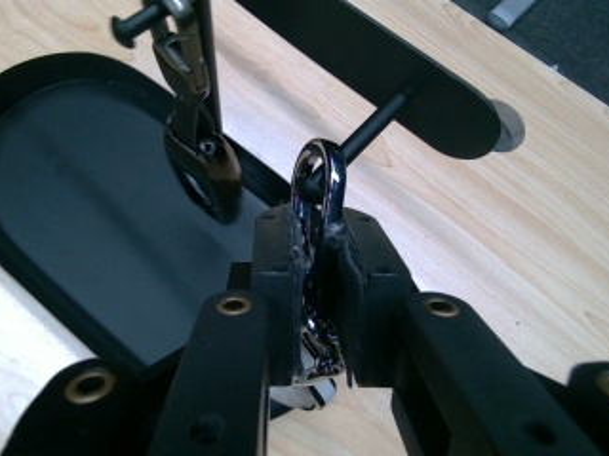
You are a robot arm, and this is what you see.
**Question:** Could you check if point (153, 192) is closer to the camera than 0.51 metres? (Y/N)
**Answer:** Y

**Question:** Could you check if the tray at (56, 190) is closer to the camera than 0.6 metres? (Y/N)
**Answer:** Y

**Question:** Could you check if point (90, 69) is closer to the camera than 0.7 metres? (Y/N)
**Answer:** Y

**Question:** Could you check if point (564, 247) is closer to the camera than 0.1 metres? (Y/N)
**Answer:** N

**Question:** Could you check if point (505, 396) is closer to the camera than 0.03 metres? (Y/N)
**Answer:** N

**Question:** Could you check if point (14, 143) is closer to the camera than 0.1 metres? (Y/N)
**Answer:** N

